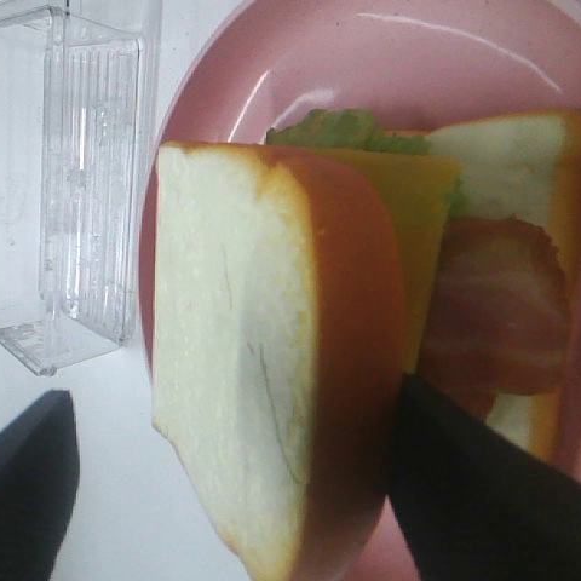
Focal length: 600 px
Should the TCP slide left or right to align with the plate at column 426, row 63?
right
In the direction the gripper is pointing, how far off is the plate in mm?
98
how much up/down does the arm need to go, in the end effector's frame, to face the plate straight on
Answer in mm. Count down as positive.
-64
